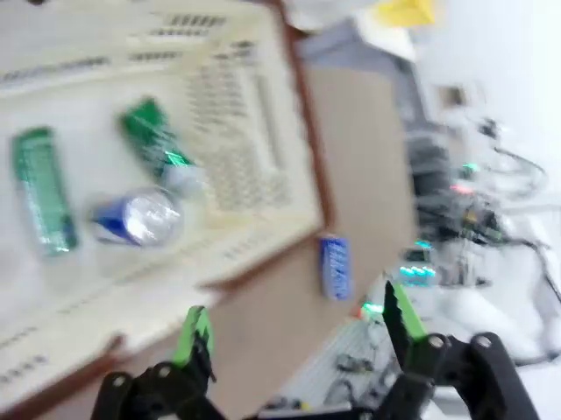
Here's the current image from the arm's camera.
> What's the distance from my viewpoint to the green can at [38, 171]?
Roughly 0.238 m
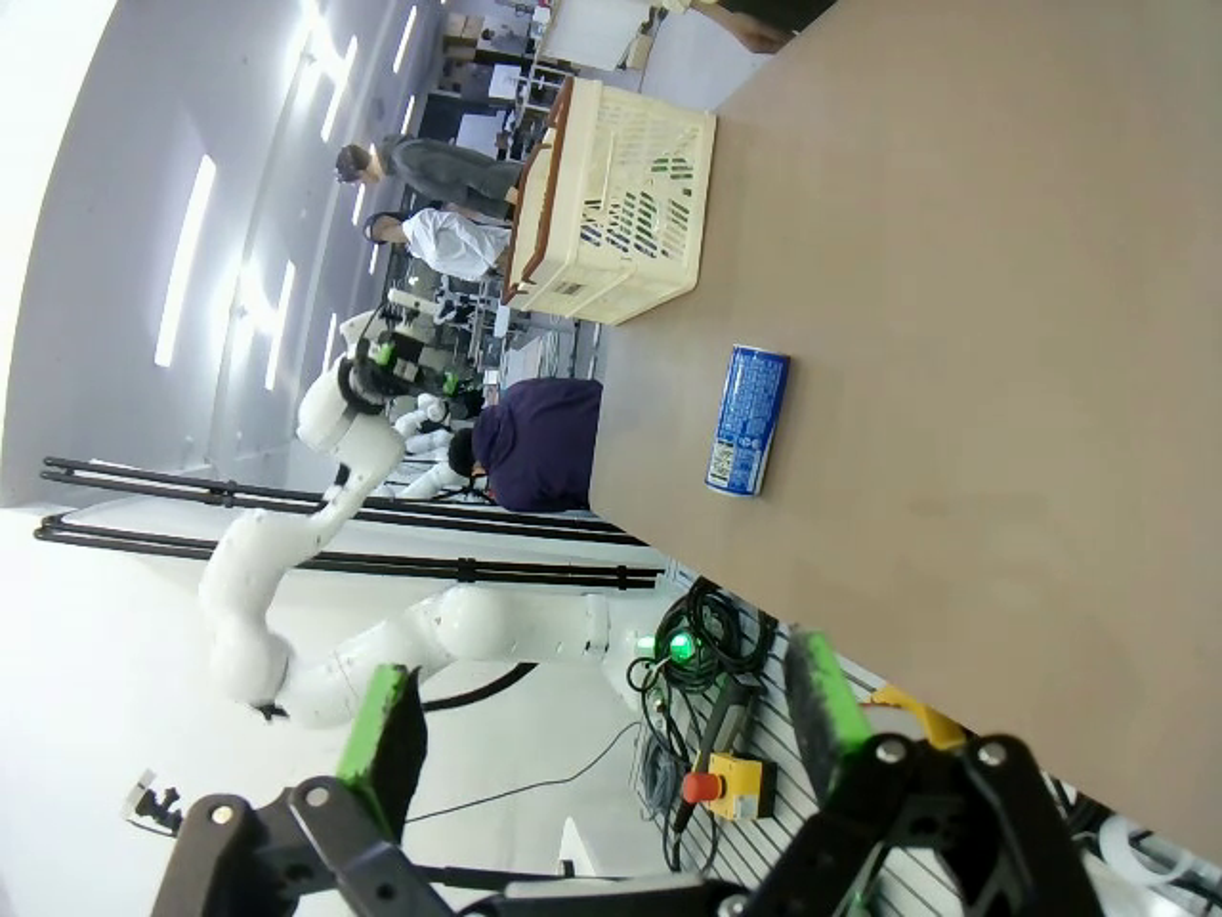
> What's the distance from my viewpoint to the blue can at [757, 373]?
Roughly 0.584 m
